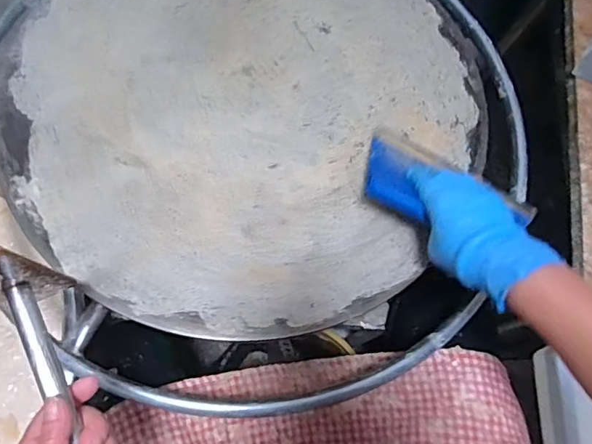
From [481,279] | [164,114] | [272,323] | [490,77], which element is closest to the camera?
[481,279]

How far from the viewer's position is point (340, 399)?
533 millimetres

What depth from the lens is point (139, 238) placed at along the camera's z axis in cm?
51.1

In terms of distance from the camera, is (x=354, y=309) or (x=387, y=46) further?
(x=387, y=46)

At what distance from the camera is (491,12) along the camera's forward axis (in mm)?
1144

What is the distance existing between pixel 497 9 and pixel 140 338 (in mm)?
1049

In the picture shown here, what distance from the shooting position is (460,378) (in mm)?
575

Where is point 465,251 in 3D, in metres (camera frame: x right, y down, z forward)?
(0.143, 0.023, 0.433)

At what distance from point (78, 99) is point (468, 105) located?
470 mm

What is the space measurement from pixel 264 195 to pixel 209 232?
7.3 centimetres

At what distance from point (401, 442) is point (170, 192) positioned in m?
0.371

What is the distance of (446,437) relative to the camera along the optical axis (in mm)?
545

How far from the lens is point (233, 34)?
60.7 cm

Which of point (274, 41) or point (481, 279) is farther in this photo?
point (274, 41)

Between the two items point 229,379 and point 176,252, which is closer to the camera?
point 176,252

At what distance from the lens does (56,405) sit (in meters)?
0.327

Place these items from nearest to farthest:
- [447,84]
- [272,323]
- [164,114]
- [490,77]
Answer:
[272,323] < [164,114] < [447,84] < [490,77]

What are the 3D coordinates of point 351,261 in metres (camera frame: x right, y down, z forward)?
(0.057, 0.040, 0.531)

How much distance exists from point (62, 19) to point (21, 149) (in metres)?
0.184

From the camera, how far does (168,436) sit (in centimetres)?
52.7

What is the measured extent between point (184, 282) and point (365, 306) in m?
0.188

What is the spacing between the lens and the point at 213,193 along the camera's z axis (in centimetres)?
53.5

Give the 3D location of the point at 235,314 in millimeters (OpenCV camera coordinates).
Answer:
(-62, 91, 497)
